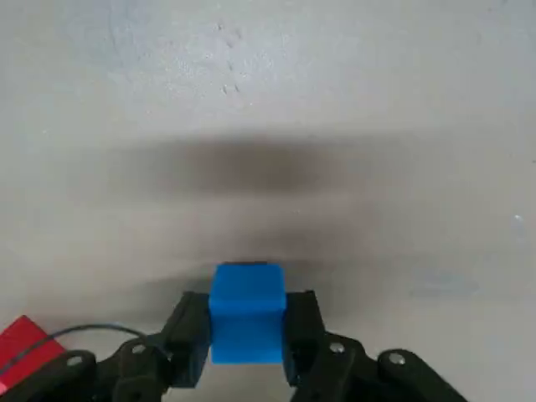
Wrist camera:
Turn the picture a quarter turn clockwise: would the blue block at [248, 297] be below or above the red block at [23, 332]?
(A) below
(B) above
A

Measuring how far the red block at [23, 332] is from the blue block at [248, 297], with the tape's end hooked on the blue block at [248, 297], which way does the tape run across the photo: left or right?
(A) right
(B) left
B

